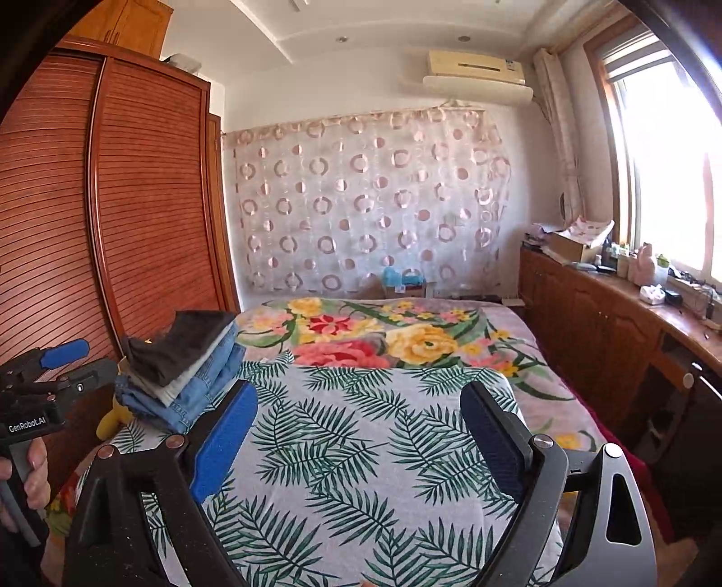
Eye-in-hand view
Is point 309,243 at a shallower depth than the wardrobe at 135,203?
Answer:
nope
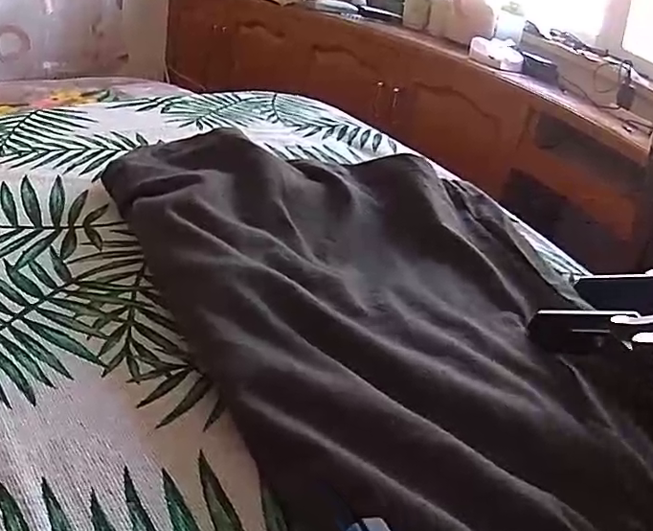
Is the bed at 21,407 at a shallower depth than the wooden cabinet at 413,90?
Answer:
yep
